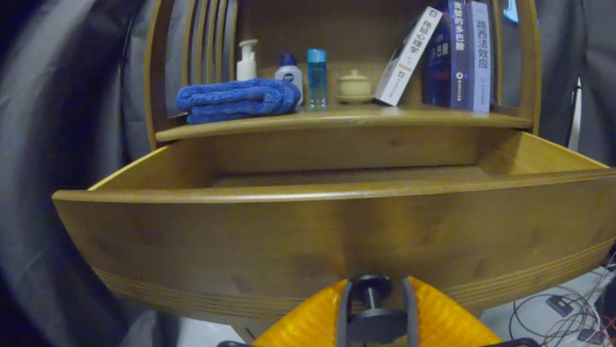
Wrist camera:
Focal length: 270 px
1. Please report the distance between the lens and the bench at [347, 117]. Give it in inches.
Approximately 12.0 inches.
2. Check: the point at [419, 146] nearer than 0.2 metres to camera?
No
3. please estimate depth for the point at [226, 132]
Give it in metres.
The depth is 0.326 metres.
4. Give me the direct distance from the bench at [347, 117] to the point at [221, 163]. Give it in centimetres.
Best guess: 27.9 centimetres.
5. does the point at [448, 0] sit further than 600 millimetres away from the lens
No
